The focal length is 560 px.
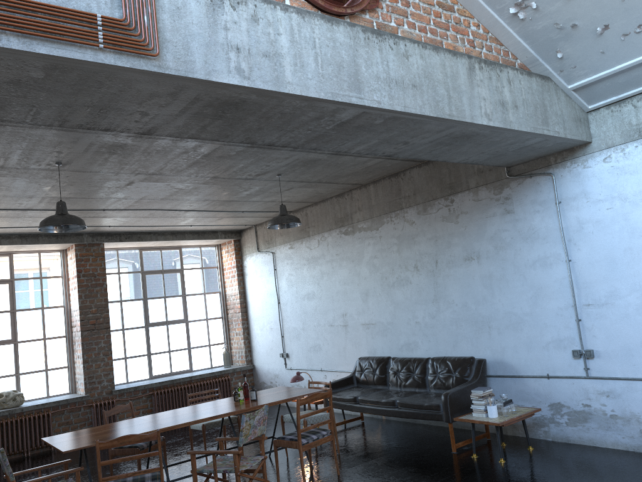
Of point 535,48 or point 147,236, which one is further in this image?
point 147,236

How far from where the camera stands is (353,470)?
6.56 metres

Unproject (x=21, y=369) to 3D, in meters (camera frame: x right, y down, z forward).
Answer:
(-5.69, 2.45, 10.56)

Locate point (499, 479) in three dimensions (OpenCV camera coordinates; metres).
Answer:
(1.82, 2.42, 5.65)

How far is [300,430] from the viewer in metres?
6.13

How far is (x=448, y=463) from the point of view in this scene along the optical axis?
639 centimetres

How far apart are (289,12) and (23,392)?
9629 millimetres

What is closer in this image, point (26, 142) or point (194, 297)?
point (26, 142)

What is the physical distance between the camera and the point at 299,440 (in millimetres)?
6106

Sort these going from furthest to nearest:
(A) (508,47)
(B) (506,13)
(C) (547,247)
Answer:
1. (C) (547,247)
2. (A) (508,47)
3. (B) (506,13)

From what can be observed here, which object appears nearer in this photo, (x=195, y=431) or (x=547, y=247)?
(x=547, y=247)

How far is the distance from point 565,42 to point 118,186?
18.8 feet

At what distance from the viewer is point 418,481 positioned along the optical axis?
5890 millimetres

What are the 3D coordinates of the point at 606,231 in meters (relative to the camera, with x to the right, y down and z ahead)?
(3.19, -0.10, 6.20)

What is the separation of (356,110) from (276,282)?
303 inches

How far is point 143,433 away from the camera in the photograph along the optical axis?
5695 mm

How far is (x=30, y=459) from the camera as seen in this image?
934cm

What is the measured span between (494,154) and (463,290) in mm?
2256

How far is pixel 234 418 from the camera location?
7878mm

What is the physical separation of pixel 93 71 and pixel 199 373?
31.7 feet

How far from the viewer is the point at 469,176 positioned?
767cm

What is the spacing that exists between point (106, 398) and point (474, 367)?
23.3 feet

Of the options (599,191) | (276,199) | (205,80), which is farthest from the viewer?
(276,199)
